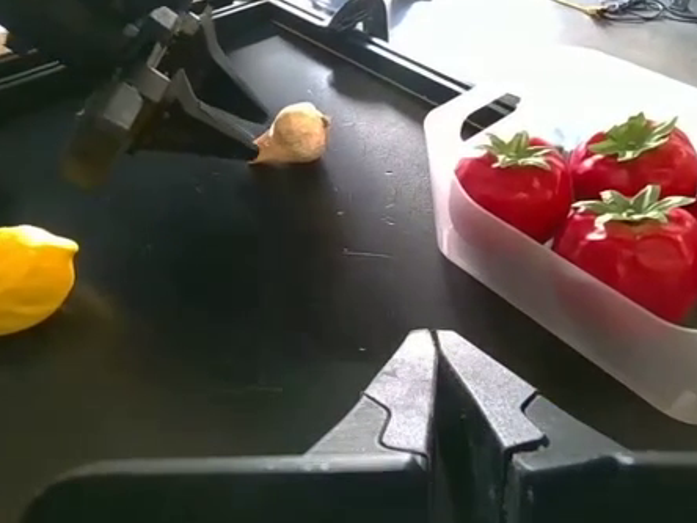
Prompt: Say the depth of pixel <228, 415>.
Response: approx. 9.6 in

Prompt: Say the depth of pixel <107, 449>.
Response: approx. 9.4 in

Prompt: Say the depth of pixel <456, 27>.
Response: approx. 98.2 in

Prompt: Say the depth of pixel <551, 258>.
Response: approx. 8.7 in

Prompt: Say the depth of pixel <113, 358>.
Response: approx. 10.7 in

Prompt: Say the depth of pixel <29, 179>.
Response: approx. 15.3 in

